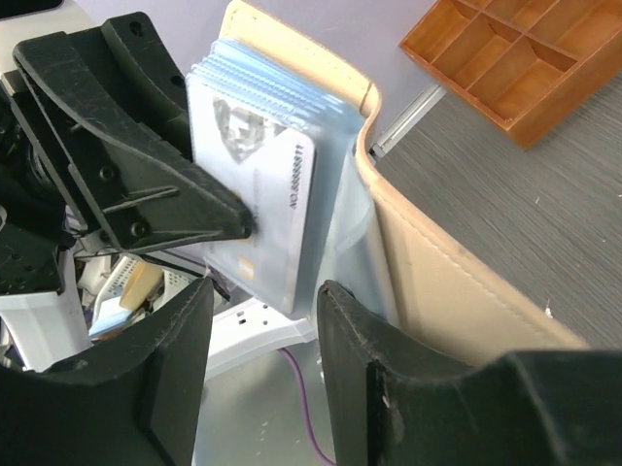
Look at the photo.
farther from camera (pixel (103,29) vs pixel (97,397)) - pixel (103,29)
pixel (328,101)/pixel (419,68) farther from lens - pixel (419,68)
pixel (97,397) distance from pixel (579,270) - 0.458 metres
pixel (579,270) camera distance - 0.414 metres
pixel (419,68) ↔ pixel (103,29) distance - 0.581 metres
